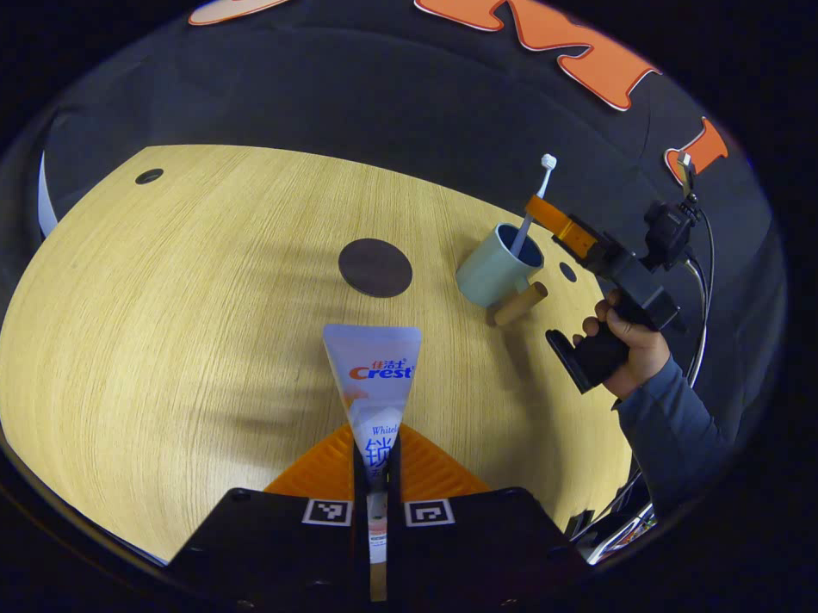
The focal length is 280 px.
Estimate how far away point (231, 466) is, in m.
0.182
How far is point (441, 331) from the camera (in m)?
0.320
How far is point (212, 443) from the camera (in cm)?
18.8
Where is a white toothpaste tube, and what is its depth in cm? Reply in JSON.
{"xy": [374, 372], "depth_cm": 10.7}
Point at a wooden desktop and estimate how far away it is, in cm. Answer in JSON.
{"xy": [185, 320], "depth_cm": 23.8}
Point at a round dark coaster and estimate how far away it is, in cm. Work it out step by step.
Position in the image: (375, 268)
Edge pixels: (338, 268), (412, 268)
Apparent size = 412 − 338 = 74 px
True size ≈ 9.8 cm
Distance from the camera = focal length × true size ÷ apparent size = 280 × 9.8 ÷ 74 = 37.1 cm
